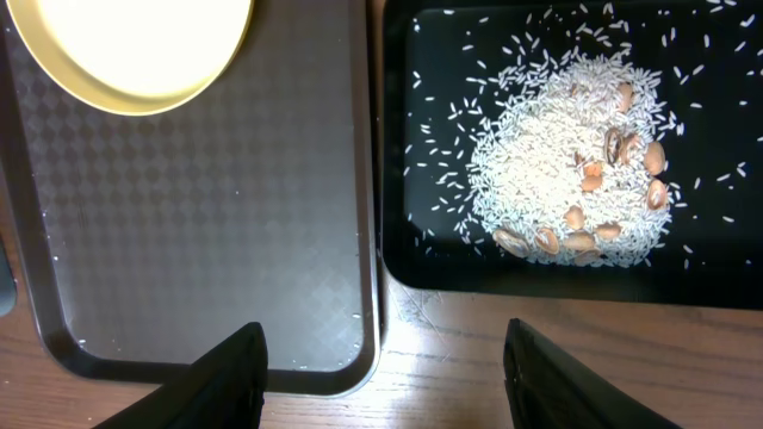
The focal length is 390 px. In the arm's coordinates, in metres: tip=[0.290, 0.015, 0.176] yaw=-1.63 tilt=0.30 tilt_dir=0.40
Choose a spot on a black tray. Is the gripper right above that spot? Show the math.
Black tray: at (717, 144)
Going straight down, the gripper lands at: (414, 220)
Gap right in the picture ≈ 0.186 m
Gap up in the picture ≈ 0.054 m
Picture right, in the arm's axes = (cos(yaw), sin(yaw)) = (cos(-1.63), sin(-1.63)) = (-0.059, -0.998)
Picture up, in the arm's axes = (-sin(yaw), cos(yaw)) = (0.998, -0.059)
Move = gap right * picture right + gap up * picture up = 0.186 * (-0.059, -0.998) + 0.054 * (0.998, -0.059) = (0.043, -0.189) m
Target = tip + move = (0.290, 0.015) + (0.043, -0.189) = (0.333, -0.174) m
Length of the move = sqrt(0.043^2 + (-0.189)^2) = 0.194 m
Lined up (within 0.02 m)? 0.194 >= 0.02, so no
